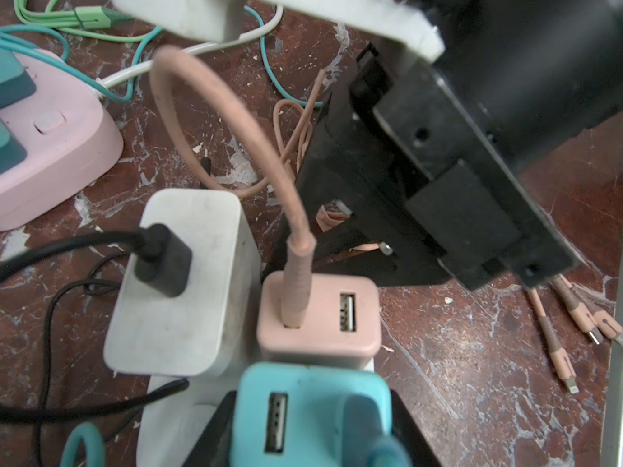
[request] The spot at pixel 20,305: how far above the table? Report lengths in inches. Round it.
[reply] 0 inches
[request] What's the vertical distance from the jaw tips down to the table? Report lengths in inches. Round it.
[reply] 3 inches
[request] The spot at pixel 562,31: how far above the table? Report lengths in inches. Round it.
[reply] 5 inches
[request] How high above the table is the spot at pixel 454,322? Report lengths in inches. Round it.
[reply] 0 inches
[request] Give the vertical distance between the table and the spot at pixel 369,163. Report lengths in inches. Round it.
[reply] 4 inches
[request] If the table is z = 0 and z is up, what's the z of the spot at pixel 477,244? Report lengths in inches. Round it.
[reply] 4 inches
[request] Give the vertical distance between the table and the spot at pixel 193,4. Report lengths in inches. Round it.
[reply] 5 inches
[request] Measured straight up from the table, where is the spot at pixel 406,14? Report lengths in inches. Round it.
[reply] 5 inches
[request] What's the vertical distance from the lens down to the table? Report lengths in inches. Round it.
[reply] 7 inches
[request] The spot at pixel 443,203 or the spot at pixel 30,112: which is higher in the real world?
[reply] the spot at pixel 443,203
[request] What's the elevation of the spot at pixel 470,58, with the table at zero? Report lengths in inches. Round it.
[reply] 5 inches
